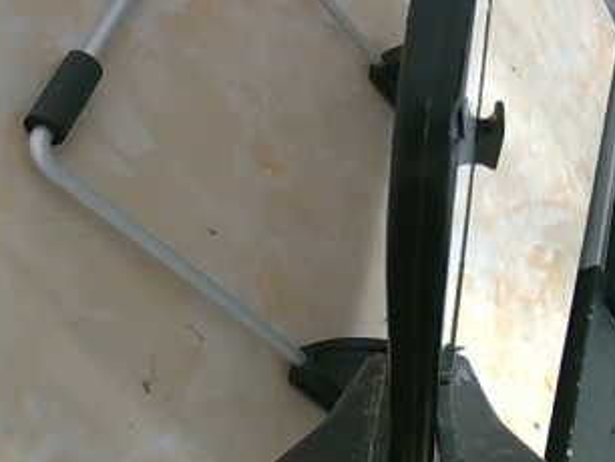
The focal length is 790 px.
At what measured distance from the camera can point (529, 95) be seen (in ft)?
1.598

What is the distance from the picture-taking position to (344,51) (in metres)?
0.335

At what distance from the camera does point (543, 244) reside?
44.0cm

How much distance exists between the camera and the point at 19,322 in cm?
19.3

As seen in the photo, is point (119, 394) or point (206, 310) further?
point (206, 310)

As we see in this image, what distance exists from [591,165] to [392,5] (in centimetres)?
24.3

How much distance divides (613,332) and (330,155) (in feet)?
0.853

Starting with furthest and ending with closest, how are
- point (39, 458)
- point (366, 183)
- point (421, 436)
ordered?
point (366, 183) > point (39, 458) > point (421, 436)

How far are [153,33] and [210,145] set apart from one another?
0.124ft

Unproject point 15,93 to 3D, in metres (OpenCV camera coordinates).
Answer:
(-0.073, -0.034, 0.211)

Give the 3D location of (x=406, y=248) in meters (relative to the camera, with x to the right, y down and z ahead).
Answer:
(0.011, 0.002, 0.083)

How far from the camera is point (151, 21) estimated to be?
0.254 metres

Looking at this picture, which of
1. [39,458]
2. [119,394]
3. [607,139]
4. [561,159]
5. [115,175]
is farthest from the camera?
[607,139]

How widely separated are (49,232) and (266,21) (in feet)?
0.430

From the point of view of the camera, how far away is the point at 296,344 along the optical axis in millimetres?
260

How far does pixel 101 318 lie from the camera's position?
0.209 m

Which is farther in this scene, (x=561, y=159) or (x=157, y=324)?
(x=561, y=159)

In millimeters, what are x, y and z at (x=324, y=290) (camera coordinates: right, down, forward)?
(7, 21, 280)

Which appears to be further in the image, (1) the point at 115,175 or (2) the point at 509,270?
(2) the point at 509,270

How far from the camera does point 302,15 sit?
1.047ft

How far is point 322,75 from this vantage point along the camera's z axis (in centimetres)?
31.7

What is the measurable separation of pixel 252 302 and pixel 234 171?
44mm

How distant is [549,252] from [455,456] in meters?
0.374
